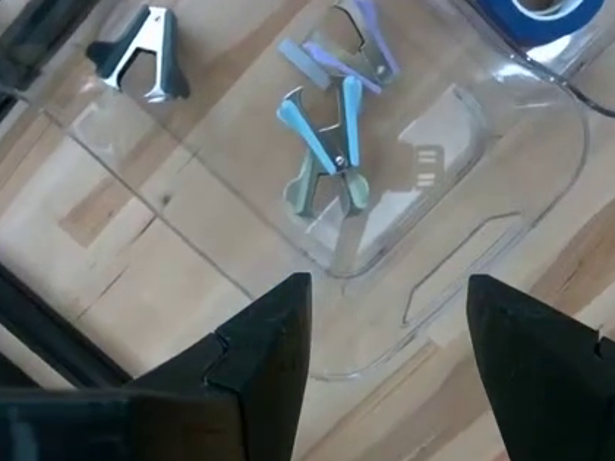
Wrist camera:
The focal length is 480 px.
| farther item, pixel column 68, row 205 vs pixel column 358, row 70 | Pixel column 68, row 205 |
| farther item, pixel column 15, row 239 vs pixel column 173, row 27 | Pixel column 15, row 239 |
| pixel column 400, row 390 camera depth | 33.2 cm |
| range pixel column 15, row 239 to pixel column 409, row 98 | 28.3 cm |
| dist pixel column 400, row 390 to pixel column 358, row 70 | 21.8 cm |
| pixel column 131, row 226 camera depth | 33.0 cm |
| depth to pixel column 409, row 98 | 29.0 cm |
